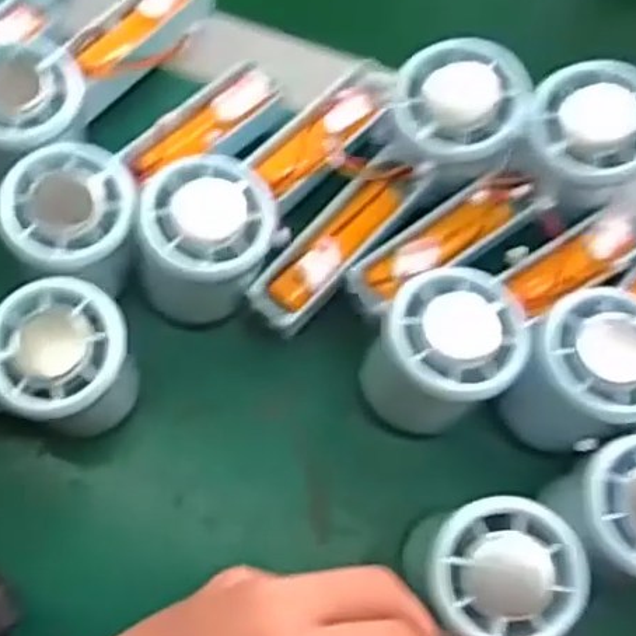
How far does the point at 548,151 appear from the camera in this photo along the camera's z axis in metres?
0.389

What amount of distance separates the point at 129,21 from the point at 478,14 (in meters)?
0.317

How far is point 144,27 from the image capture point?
0.410 m

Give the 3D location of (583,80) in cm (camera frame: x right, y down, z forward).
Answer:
(11.3, -10.2, 39.7)

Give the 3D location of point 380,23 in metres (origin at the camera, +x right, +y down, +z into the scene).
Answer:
(0.042, -0.223, 0.672)

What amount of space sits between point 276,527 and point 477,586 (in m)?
0.088

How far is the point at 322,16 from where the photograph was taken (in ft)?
2.236

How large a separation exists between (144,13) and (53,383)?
0.660ft

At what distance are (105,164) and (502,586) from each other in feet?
0.783

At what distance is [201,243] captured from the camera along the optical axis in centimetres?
34.7

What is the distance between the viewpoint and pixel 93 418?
1.179 ft

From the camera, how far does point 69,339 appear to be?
325 millimetres

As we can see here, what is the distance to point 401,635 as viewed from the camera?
0.271m

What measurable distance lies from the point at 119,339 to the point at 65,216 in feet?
0.203

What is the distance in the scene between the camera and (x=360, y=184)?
1.284 feet

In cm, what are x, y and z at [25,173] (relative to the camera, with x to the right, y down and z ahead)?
(-12.6, -6.2, 34.8)

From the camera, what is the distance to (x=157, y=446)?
14.90 inches

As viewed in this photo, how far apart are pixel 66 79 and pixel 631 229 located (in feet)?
0.867
